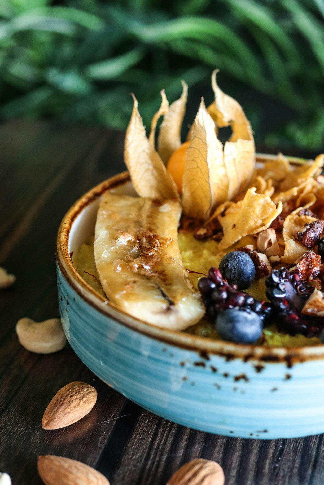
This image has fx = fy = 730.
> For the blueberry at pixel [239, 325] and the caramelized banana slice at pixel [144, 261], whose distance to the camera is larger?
the caramelized banana slice
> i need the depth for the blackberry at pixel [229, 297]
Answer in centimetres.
approximately 22.8 centimetres
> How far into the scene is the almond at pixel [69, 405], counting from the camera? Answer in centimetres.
approximately 24.0 centimetres
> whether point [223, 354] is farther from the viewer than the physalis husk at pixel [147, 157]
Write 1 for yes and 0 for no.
0
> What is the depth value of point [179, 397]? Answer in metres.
approximately 0.220 metres
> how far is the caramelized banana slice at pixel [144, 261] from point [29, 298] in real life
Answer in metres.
approximately 0.075 metres
